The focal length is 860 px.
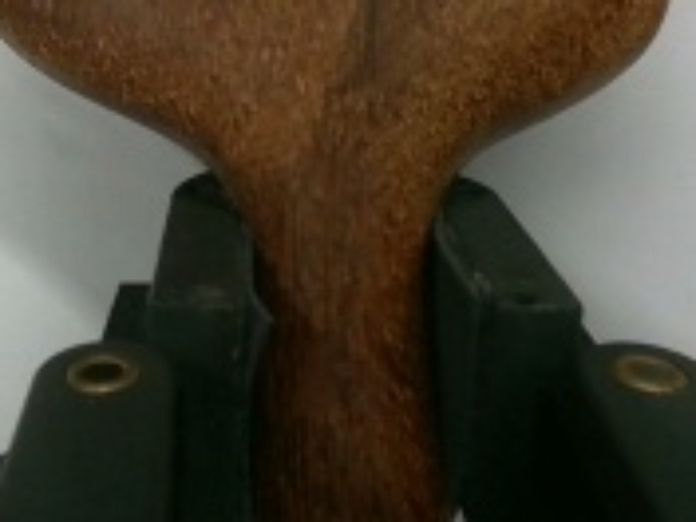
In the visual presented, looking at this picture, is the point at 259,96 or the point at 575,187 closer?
the point at 259,96

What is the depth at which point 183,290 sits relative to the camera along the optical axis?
0.234ft

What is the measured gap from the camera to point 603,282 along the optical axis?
123mm

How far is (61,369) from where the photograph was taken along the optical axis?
0.222 feet

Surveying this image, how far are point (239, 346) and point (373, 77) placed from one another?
0.03 meters

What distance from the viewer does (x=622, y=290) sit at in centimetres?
12.3

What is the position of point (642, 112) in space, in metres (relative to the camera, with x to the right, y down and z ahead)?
(0.042, -0.022, 0.129)

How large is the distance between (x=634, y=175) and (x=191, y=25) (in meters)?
0.07

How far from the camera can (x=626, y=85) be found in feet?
0.43

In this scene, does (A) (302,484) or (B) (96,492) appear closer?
(B) (96,492)

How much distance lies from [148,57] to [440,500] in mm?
48

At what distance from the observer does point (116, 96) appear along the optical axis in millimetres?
77

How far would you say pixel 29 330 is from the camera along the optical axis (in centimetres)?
11.3

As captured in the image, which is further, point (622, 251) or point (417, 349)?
point (622, 251)

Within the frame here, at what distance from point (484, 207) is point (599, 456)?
31mm

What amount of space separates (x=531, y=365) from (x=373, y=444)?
0.052ft

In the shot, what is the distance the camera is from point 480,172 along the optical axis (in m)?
0.12

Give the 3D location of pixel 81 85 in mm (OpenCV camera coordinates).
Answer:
(-25, -16, 77)

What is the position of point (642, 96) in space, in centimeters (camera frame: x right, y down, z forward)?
(4.3, -2.4, 13.0)

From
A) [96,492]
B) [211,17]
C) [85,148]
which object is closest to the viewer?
[96,492]

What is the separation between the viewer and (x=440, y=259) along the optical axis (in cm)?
8.0

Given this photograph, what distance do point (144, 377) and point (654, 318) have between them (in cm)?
8.0

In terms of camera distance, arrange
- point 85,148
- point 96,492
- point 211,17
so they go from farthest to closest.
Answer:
point 85,148
point 211,17
point 96,492
